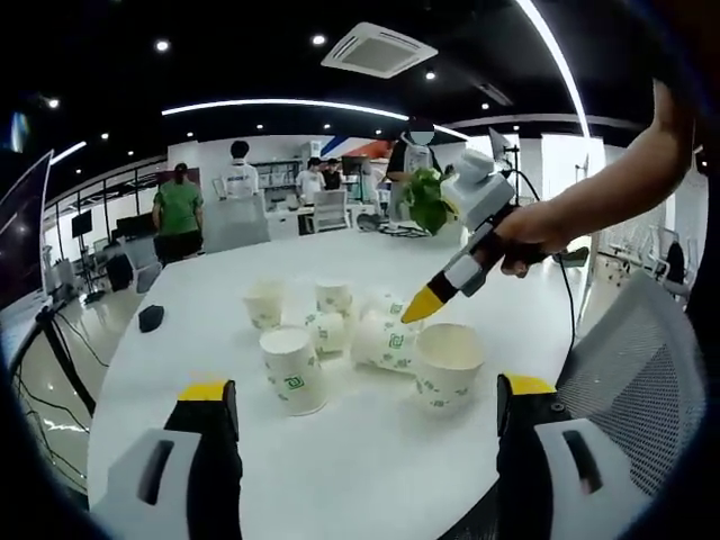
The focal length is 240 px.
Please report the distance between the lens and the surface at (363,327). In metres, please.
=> The camera sees the surface at (363,327) at a depth of 0.276 m.
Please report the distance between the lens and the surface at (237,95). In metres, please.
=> The camera sees the surface at (237,95) at a depth of 2.591 m.
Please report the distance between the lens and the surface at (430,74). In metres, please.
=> The camera sees the surface at (430,74) at a depth of 2.582 m.
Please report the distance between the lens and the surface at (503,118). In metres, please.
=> The camera sees the surface at (503,118) at a depth of 3.897 m.
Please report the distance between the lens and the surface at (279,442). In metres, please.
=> The camera sees the surface at (279,442) at a depth of 0.179 m.
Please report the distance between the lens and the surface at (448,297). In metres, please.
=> The camera sees the surface at (448,297) at a depth of 0.222 m.
